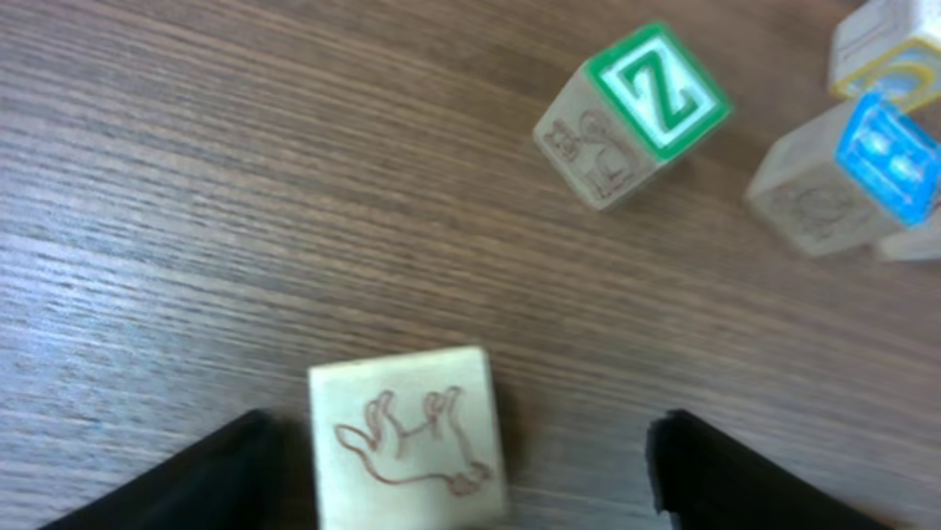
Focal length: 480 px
Input: how far till the fingertips are even with the cream cube @ (887, 39)
Output: 4.2 inches
Input: I need to point straight at the cream cube @ (887, 39). How much left/right, how much up/down?
Output: right by 5.5 inches and up by 2.8 inches
